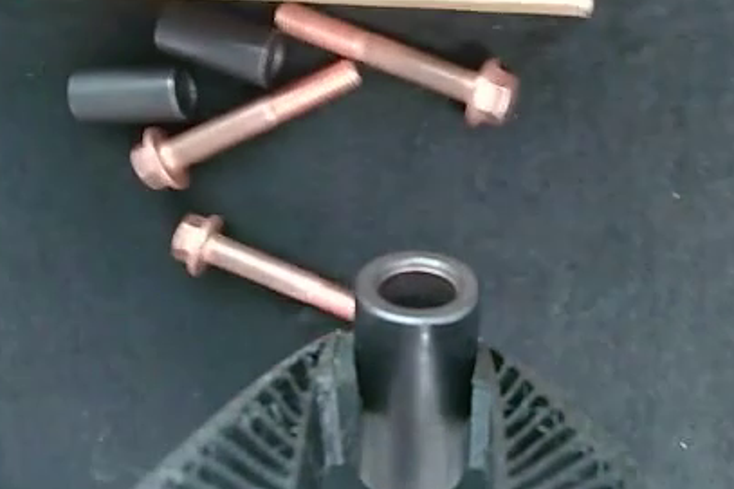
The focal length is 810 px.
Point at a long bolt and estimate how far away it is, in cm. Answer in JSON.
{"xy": [159, 159], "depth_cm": 25.6}
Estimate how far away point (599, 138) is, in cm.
24.9
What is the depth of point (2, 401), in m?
0.303
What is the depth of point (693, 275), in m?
0.252
